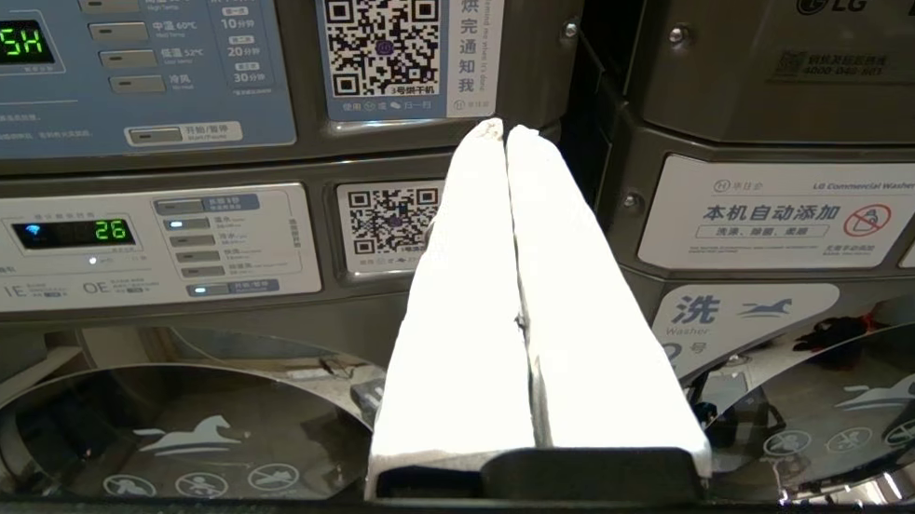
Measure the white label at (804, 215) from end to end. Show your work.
Actual size ≈ 19.3 cm
Edge pixels: (651, 211), (909, 219)
Apparent size = √((909 − 651)² + (219 − 211)²) = 258 px
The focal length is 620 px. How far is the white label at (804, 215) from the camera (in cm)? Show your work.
Depth = focal length × actual size ÷ apparent size = 620 × 19.3 ÷ 258 = 46.4 cm
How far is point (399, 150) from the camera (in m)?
0.384
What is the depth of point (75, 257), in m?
0.410
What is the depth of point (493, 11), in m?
0.332
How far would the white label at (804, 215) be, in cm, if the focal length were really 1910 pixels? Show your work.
Depth = focal length × actual size ÷ apparent size = 1910 × 19.3 ÷ 258 = 142.9 cm
